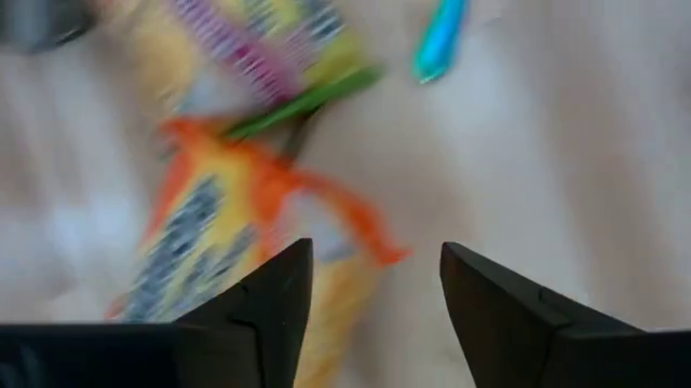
Q1. Tell me the distance between the camera and pixel (40, 64). In centimeters, please. Just the number.
A1. 20.7

Q2. Between pixel (61, 222) and pixel (40, 64), what's the distance (centimeters)? Just the number.
A2. 9.5

Q3. how far away is pixel (428, 307) from the camera in this shot
In centimeters, please. Just the number.
A3. 18.5

Q4. Is the camera more than 10 cm away from pixel (368, 273)? Reply YES or NO.
A4. YES.

Q5. Work out how far pixel (368, 273) is from pixel (428, 278). In centimeters, please. Just the number.
A5. 4.1

Q6. Could you estimate how far pixel (428, 278) is from the camera (centimeters)? Just the number.
A6. 18.4

Q7. Work out how far pixel (153, 193) is from the camera's viewpoint. In centimeters, please. Just the number.
A7. 20.2

Q8. Does pixel (61, 222) lie beyond 31 cm of the camera? Reply YES or NO.
A8. NO.

